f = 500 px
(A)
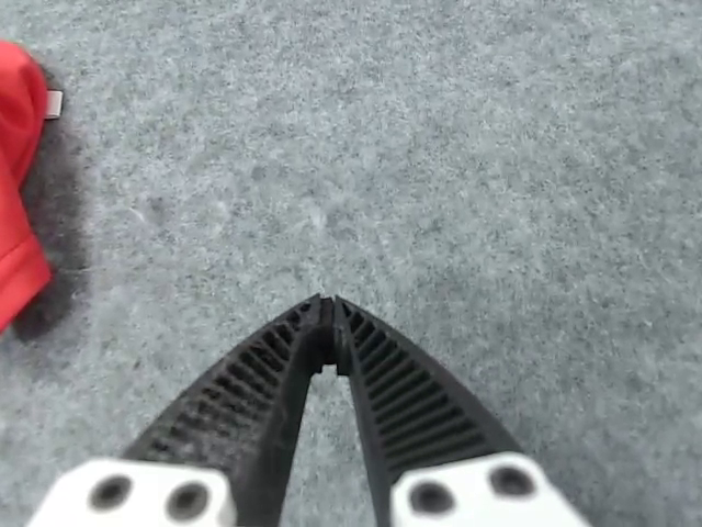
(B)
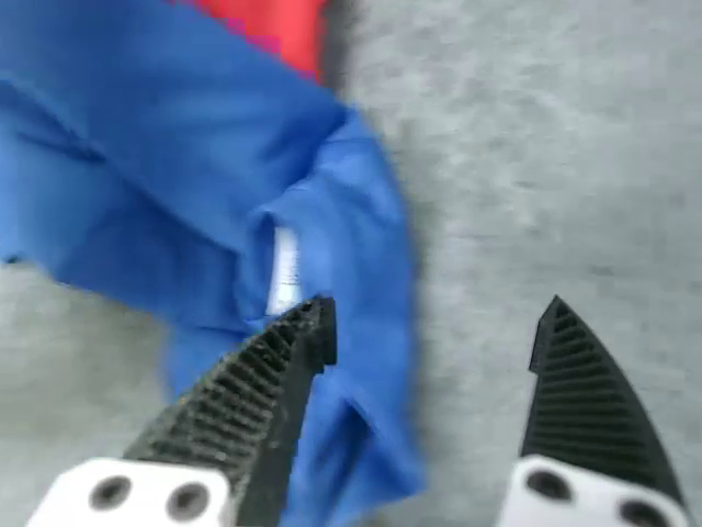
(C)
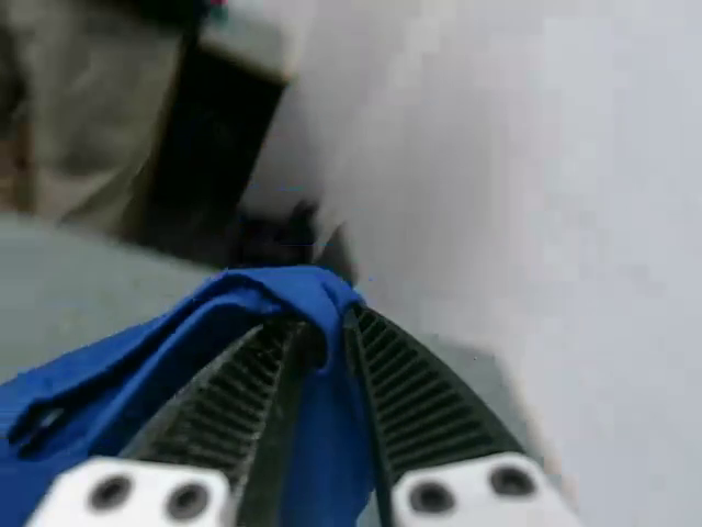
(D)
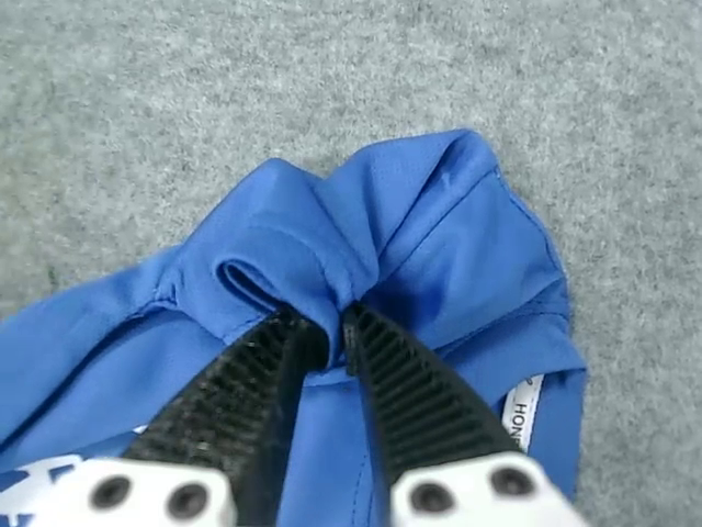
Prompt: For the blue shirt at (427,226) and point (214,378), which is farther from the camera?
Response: blue shirt at (427,226)

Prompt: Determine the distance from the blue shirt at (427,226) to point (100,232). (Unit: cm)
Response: 11.1

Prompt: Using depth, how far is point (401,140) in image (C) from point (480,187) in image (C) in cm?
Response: 36.2

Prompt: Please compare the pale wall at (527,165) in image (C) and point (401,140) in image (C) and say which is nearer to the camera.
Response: pale wall at (527,165) in image (C)

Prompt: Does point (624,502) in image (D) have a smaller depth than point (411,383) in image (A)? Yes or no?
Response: no

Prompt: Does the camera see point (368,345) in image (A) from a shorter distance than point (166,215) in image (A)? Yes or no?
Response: yes

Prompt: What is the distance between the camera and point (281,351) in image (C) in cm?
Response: 11.3

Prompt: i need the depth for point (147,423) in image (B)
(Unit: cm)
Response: 23.8

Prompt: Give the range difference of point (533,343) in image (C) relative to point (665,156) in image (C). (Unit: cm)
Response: 14.7

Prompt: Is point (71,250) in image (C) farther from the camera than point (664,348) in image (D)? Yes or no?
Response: yes

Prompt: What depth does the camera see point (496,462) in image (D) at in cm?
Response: 7.9

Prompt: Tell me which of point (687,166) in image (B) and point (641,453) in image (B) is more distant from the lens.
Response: point (687,166) in image (B)

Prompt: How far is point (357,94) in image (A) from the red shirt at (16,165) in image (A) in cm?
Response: 14.7

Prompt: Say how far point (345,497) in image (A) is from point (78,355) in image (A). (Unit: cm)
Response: 11.0

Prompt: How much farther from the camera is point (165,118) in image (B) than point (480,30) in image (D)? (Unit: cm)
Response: 3.8

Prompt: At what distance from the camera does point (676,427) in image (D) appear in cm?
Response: 16.1

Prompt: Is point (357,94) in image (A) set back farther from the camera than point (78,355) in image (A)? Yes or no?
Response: yes

